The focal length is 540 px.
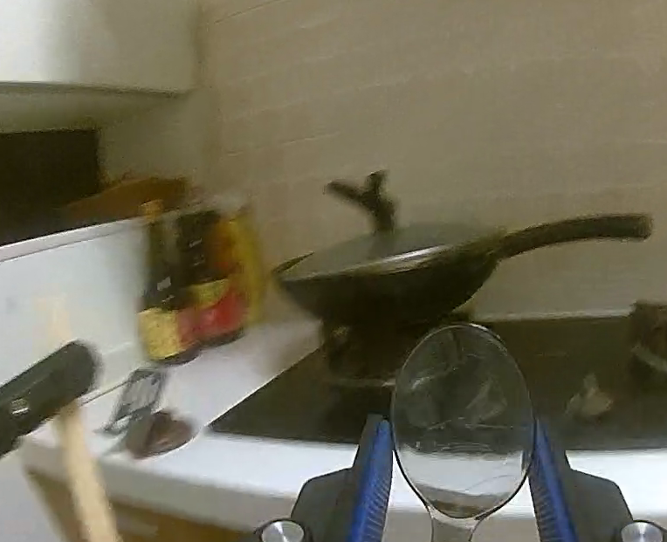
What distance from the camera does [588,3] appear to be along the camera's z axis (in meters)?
0.754

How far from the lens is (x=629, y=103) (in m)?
0.758

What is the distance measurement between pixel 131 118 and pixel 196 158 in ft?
0.789

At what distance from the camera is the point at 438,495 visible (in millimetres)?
112

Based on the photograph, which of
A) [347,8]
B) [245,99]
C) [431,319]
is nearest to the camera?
[431,319]

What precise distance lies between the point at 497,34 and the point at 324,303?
0.563 meters

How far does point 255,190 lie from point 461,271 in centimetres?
61.3

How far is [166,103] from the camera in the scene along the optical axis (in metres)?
1.143

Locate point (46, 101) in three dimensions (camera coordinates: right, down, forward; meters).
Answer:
(-0.554, -0.314, 0.874)

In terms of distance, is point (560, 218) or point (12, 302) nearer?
point (12, 302)

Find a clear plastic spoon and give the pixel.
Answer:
[462, 420]

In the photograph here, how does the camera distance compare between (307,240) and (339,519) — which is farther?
(307,240)

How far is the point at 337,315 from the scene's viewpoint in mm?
652

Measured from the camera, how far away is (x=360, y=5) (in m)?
0.934

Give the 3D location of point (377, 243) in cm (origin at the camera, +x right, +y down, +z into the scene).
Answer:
(5.3, -3.4, 65.5)

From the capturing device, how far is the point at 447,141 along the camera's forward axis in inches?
35.77

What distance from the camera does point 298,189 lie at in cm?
105.5

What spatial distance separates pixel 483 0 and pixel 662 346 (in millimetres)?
651
